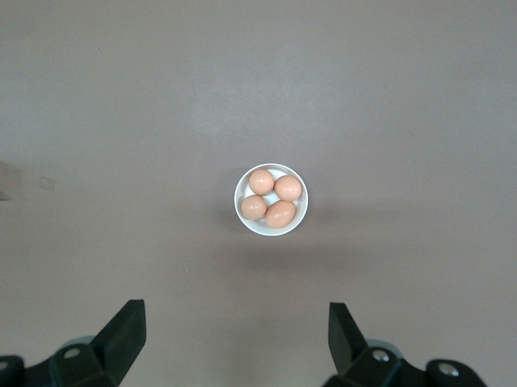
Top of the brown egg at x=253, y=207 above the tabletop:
5.2 centimetres
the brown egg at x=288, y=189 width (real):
4.1 centimetres
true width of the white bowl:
12.0 centimetres
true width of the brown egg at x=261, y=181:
4.0 centimetres
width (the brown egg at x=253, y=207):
4.1 centimetres
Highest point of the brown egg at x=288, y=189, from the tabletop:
5.5 centimetres
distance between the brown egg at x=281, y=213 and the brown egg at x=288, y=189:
4.2 centimetres
